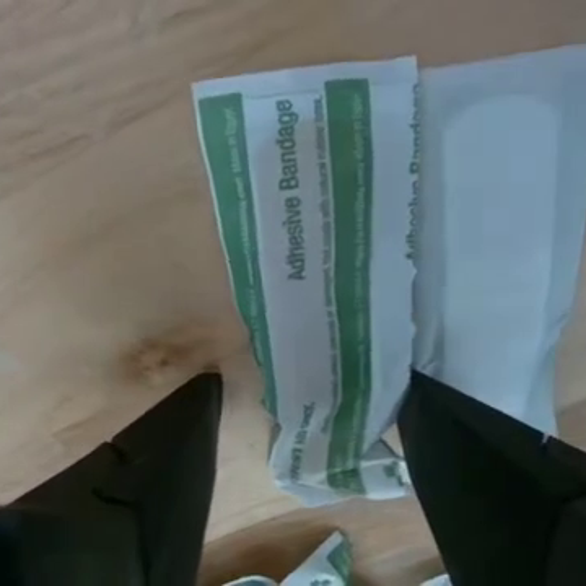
To carry the green-striped bandage packet at column 306, row 277 over to the plain white packet at column 502, row 244, should the arm head toward the right side of the frame? Return JSON.
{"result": "yes"}
If a robot used the plain white packet at column 502, row 244's position as its estimate of where the green-striped bandage packet at column 306, row 277 is, which way would that estimate be off in the image, left or right? Return JSON.
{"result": "right"}
